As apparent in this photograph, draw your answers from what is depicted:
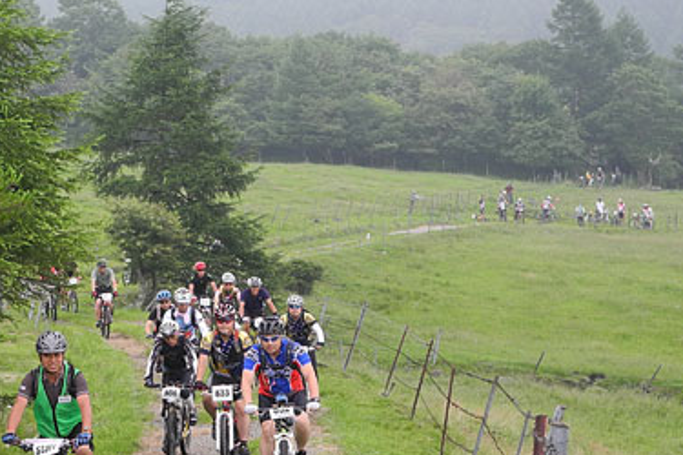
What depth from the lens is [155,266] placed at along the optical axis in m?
33.7

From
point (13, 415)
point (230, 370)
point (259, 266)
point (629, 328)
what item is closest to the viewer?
point (13, 415)

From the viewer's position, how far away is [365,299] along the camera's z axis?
148 feet

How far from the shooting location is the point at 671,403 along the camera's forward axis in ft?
103

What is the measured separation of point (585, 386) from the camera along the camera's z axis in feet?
110

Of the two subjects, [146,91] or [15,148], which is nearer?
[15,148]

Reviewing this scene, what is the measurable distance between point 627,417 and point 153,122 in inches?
788

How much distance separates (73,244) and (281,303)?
21450 mm

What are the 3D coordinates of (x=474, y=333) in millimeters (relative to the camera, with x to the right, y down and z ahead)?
(5767, 4668, 41502)

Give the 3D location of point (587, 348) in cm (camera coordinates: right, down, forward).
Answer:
(1028, 512, 4025)

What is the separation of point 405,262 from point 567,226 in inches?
942

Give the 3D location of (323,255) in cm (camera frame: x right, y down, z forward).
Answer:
(-103, 158, 5249)

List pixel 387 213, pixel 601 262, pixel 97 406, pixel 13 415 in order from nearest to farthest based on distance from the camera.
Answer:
pixel 13 415, pixel 97 406, pixel 601 262, pixel 387 213

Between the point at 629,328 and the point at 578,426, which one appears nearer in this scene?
the point at 578,426

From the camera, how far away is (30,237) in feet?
49.8

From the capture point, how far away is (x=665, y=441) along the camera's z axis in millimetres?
25824

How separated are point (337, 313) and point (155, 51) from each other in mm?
12592

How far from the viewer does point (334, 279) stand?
47.8 m

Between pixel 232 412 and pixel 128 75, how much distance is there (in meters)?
25.6

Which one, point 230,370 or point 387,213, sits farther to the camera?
point 387,213

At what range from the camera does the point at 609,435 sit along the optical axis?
2573 cm

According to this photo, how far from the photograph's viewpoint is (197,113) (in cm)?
3630

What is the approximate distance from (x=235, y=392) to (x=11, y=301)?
4836mm
